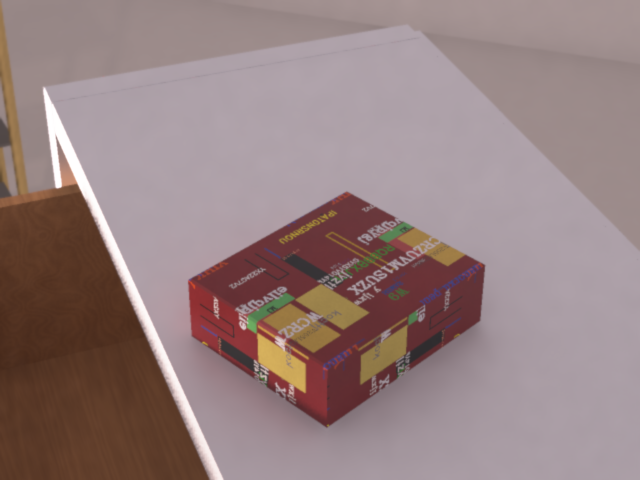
Which lies at a shorter distance from the camera: the spot at (634, 107) or the spot at (263, 377)?
the spot at (263, 377)
What is the distance between the camera and the box seen at (336, 305)? I need it in inches. A rough figure will do. Write numbers in words.
nineteen inches
Please give distance of the spot at (263, 377) from the spot at (314, 42). I need it in inches. A rough figure will do. Write numbers in words.
eleven inches
Could you work out the distance between the spot at (222, 195) and the box seen at (336, 305)? I need it in inches. A rough figure will do. Write numbers in words.
five inches
The spot at (602, 309) to the spot at (427, 397), how far? I need it in inches. A rough figure will do. Write numbers in words.
three inches
